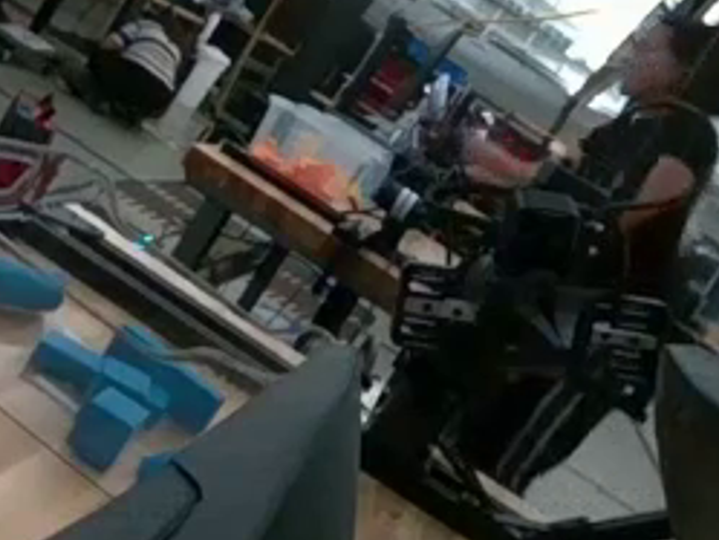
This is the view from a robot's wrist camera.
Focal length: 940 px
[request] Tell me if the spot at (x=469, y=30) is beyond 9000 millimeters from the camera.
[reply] nope
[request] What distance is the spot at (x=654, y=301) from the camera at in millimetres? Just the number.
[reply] 600
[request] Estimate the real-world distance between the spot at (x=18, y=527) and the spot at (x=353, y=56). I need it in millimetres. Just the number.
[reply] 4666
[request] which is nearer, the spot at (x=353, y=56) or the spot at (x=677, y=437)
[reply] spot at (x=677, y=437)
